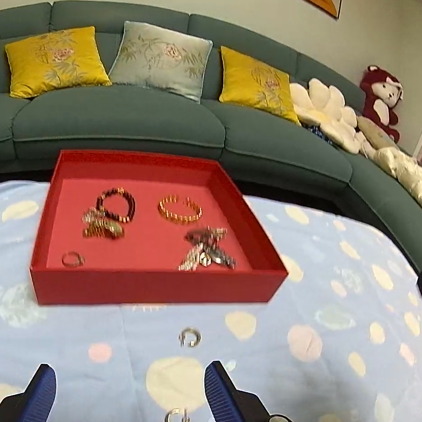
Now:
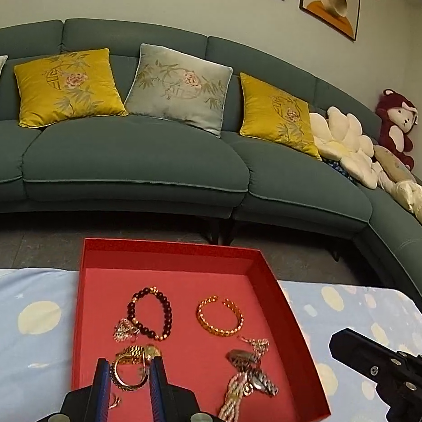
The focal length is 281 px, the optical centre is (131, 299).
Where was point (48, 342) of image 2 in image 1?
[24, 225]
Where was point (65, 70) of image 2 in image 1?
[53, 46]
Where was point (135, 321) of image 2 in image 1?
[102, 209]
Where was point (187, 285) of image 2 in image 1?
[152, 190]
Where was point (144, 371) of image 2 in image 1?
[107, 242]
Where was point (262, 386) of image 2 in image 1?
[220, 260]
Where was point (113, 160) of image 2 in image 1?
[96, 119]
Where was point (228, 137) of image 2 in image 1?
[207, 104]
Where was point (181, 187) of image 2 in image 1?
[159, 141]
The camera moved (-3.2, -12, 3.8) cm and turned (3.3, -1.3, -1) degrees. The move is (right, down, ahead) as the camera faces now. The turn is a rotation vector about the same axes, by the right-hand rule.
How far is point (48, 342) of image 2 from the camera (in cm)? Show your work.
In image 1: (24, 225)
Lens distortion: too large to triangulate
Depth by eye ≈ 28.7 cm
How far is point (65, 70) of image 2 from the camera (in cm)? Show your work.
In image 1: (53, 46)
Lens distortion: too large to triangulate
Depth by eye ≈ 81.9 cm
